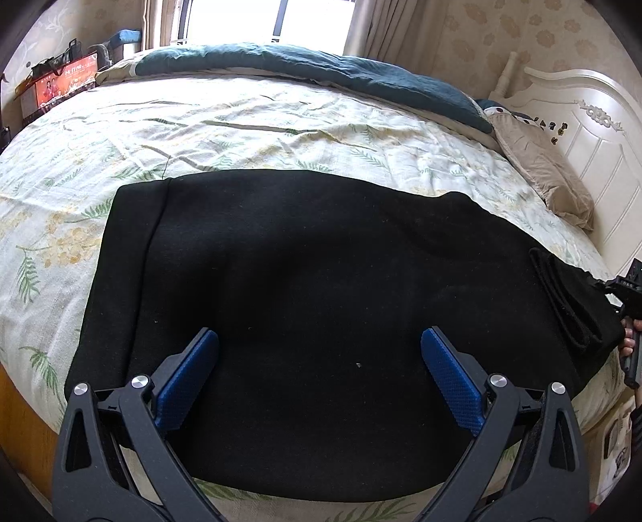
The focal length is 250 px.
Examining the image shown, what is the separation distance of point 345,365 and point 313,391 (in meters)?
0.019

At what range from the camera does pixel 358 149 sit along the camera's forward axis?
305 millimetres

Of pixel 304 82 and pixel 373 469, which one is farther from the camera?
pixel 304 82

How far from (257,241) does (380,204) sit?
97 millimetres

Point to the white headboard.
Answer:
(593, 133)

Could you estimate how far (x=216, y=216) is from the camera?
0.132 metres

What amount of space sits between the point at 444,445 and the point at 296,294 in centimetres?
11.6

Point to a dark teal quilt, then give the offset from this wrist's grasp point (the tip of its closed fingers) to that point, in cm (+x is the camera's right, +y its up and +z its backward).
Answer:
(361, 72), offset (12.7, 62.0, -47.4)

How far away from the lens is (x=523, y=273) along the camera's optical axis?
189mm

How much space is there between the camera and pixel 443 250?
17.2cm

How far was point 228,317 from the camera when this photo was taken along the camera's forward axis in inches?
4.11

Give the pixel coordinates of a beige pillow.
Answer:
(541, 169)

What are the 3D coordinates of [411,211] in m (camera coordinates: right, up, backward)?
(0.073, 0.039, -0.187)

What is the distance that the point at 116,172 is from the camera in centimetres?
16.9

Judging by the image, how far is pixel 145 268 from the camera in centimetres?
10.4

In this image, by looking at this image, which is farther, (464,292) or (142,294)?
(464,292)

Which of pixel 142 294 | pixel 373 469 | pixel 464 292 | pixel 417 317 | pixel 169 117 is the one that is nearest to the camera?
pixel 373 469

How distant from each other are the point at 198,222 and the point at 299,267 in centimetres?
6.4

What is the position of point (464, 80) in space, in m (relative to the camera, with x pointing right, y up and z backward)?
(0.914, 1.136, -1.055)

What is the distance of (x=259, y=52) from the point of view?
54.1 cm
